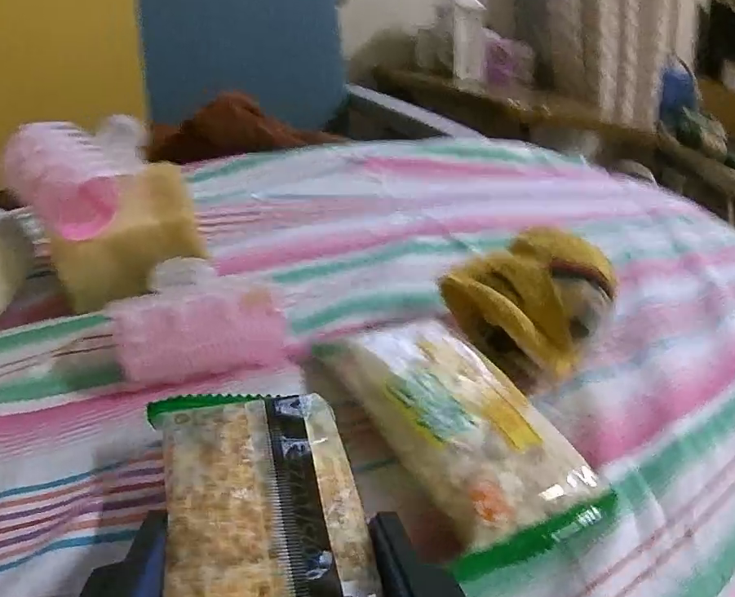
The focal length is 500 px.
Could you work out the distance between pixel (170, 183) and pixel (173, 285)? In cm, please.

~5 cm

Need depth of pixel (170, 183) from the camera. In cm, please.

22 cm.

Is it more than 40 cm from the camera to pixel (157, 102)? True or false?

true

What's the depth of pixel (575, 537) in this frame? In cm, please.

It's 13 cm away.

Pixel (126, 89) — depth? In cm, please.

77 cm, roughly.

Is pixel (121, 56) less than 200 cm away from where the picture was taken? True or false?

true

